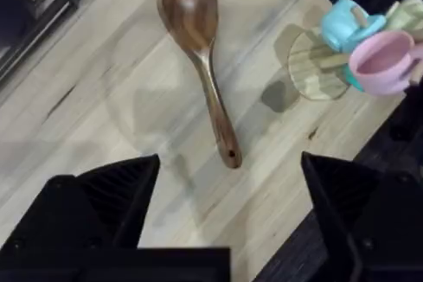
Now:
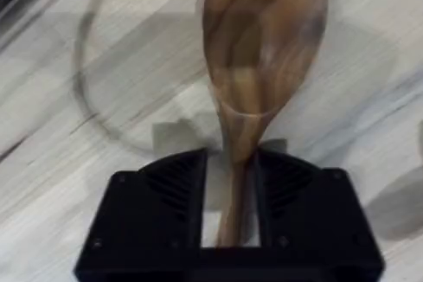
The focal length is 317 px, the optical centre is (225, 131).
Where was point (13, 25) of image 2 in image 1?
[64, 26]
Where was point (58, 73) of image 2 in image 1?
[89, 47]
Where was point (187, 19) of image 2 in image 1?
[150, 11]
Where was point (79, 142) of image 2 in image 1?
[104, 83]
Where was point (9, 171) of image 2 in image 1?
[67, 106]
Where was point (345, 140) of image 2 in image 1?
[240, 60]
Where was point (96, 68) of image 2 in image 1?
[108, 42]
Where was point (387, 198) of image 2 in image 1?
[270, 88]
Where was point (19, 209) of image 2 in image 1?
[75, 129]
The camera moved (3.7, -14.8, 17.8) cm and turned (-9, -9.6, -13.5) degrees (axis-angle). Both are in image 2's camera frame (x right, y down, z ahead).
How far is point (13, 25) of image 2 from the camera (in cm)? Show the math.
Same point in image 1: (64, 26)
Lens distortion: small
Without the rotation = (64, 26) rotated by (9, 9.6, 13.5) degrees = (151, -54)
Parallax in x = 151 - 13 = 138 px
Pixels from centre = 151 - 225 = -74 px
Depth = (focal length * move right - pixels from centre * move ahead) / parallax = (317 * 3.7 - (-74) * 17.8) / 138 = (1172.9 - (-1317.2)) / 138 = 2490.1 / 138 = 18.0 cm
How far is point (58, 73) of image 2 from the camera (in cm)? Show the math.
Same point in image 1: (89, 47)
Lens distortion: small
Without the rotation = (89, 47) rotated by (9, 9.6, 13.5) degrees = (170, -27)
Parallax in x = 170 - 58 = 112 px
Pixels from centre = 170 - 225 = -55 px
Depth = (focal length * move right - pixels from centre * move ahead) / parallax = (317 * 3.7 - (-55) * 17.8) / 112 = (1172.9 - (-979)) / 112 = 2151.9 / 112 = 19.2 cm
